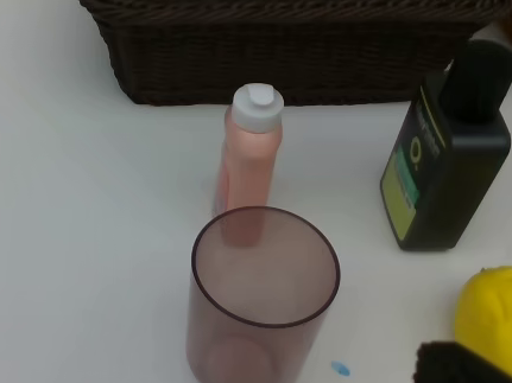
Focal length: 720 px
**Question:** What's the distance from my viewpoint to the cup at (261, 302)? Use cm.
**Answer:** That's 37.4 cm.

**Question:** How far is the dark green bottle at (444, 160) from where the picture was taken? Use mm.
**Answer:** Roughly 401 mm from the viewpoint.

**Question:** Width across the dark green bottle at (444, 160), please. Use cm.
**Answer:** About 6.6 cm.

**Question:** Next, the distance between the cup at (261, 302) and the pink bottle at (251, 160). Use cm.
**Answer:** roughly 8.2 cm

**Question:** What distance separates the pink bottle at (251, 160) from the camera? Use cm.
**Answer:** Its depth is about 40.5 cm.

